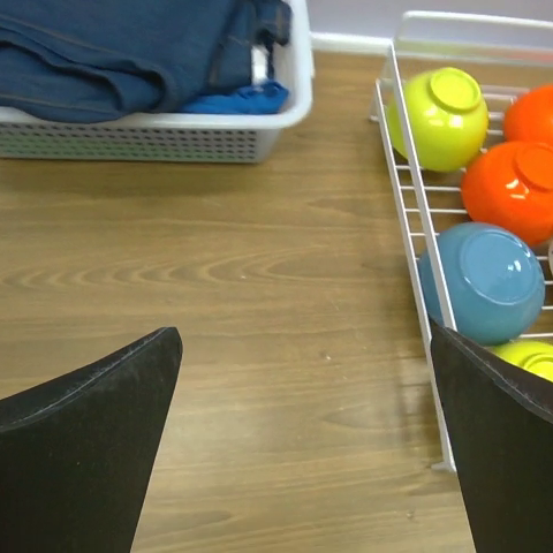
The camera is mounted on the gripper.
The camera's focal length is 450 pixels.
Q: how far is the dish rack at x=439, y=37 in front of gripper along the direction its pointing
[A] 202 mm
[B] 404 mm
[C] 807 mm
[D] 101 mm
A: B
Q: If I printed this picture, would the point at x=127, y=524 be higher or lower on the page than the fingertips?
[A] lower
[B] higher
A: A
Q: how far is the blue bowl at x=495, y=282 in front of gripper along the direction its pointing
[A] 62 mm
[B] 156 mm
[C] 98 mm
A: B
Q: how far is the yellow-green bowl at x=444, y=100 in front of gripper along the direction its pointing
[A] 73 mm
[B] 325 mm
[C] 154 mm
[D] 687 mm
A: B
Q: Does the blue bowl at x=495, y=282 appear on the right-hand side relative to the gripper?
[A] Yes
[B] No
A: A
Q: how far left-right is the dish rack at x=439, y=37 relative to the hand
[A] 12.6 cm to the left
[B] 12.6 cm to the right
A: B
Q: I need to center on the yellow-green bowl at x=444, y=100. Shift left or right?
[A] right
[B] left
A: A
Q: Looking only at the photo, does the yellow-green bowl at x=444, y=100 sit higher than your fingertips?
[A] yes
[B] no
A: A
